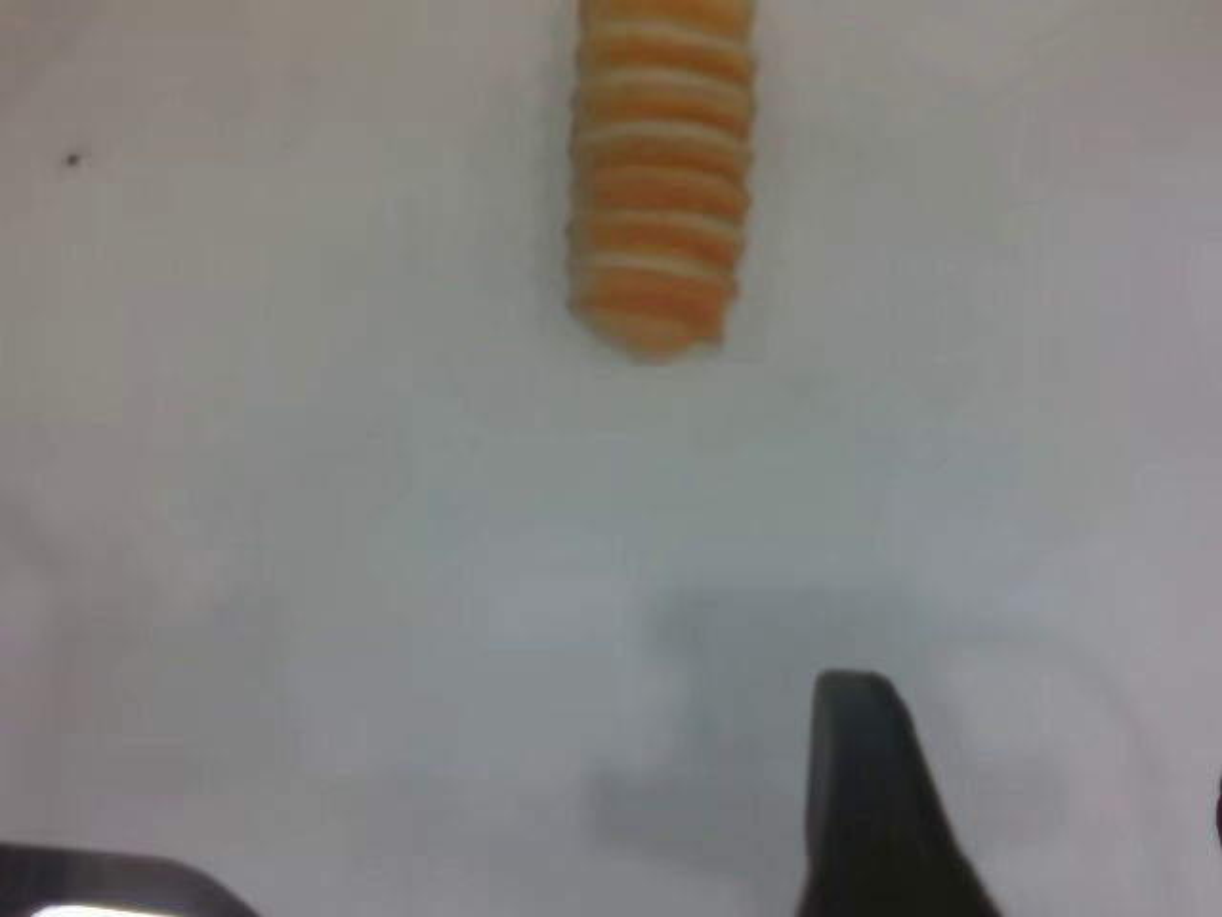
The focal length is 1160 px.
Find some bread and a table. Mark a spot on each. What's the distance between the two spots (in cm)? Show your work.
Bread: pixel (661, 180), depth ≈ 38.4 cm
Table: pixel (287, 478), depth ≈ 41.1 cm
Gap across the image ≈ 16.4 cm
Depth gap = 41.1 - 38.4 = 2.7 cm
Straight-line distance = sqrt(gap across the image^2 + depth gap^2) = sqrt(16.4^2 + 2.7^2) = 16.6 cm
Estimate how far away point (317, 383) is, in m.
0.416
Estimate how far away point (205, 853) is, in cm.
39.4
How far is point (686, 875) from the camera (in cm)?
39.5
